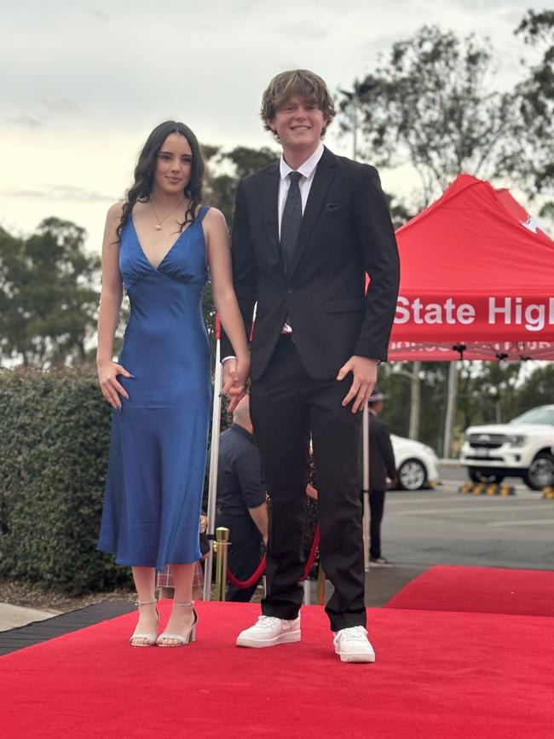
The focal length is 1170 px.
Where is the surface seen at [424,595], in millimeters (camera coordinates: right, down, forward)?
(1027, 1578, 8180)

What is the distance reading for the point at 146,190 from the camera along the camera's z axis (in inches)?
171

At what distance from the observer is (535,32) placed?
35.9 meters

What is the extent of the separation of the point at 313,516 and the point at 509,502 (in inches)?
602

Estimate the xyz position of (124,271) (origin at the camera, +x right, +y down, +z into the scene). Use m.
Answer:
(-0.56, -0.36, 4.29)

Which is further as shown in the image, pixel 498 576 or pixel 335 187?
pixel 498 576

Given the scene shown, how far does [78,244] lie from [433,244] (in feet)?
150

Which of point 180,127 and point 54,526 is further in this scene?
point 54,526

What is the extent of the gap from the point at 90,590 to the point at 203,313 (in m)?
4.77

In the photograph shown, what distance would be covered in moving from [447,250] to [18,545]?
13.0 feet

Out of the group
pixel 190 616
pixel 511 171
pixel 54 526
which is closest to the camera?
pixel 190 616

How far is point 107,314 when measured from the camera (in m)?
4.39

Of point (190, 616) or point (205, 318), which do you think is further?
point (205, 318)

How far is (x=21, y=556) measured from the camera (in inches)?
352

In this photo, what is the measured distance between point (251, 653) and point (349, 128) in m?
35.2

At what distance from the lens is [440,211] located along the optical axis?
8.25 m

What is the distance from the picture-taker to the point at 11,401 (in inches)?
356

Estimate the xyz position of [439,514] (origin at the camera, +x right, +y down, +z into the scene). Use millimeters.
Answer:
(2479, 2213, 17875)

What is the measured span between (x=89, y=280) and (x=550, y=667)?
163ft

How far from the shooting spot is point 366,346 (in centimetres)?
409

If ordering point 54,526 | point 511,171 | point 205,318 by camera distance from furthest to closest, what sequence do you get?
point 511,171 → point 54,526 → point 205,318

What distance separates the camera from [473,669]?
3.83 m

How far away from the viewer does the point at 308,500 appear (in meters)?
6.07
